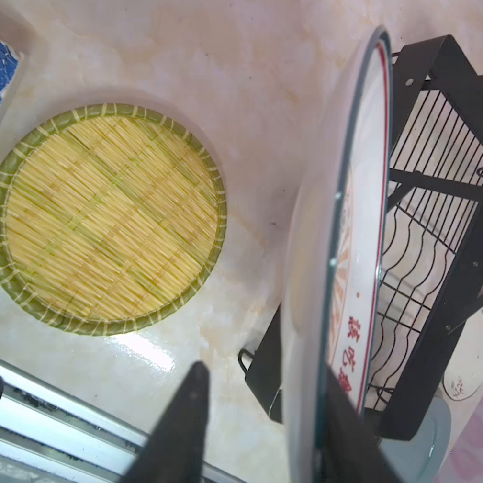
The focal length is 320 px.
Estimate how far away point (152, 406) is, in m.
0.327
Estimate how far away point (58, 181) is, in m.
0.243
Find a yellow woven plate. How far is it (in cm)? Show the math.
Position in the image: (106, 208)
Edges: (83, 107), (128, 330)
Apparent size = √((128 - 83)² + (330 - 107)²) = 227 px
Actual size ≈ 17.6 cm
Distance from the camera = focal length × actual size / apparent size = 320 × 17.6 / 227 = 24.8 cm
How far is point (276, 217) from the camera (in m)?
0.355
